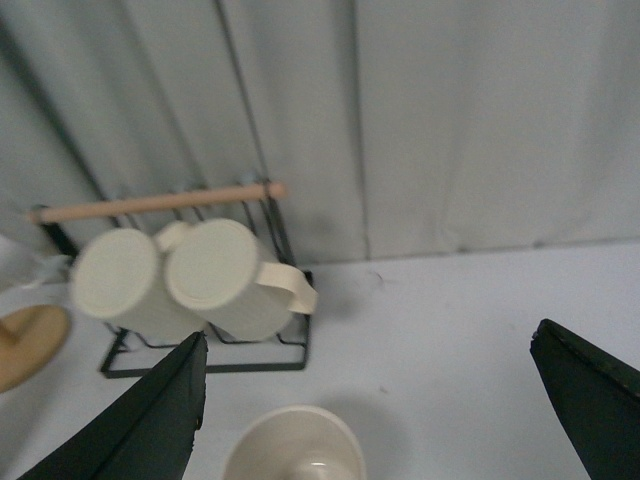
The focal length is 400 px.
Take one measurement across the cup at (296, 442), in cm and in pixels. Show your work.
Real size ≈ 8.1 cm
Endpoints: (238, 442), (357, 442)
Apparent size = 357 − 238 = 119 px
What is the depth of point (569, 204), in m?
0.418
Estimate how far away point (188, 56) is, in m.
0.314
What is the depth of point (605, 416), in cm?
7.7
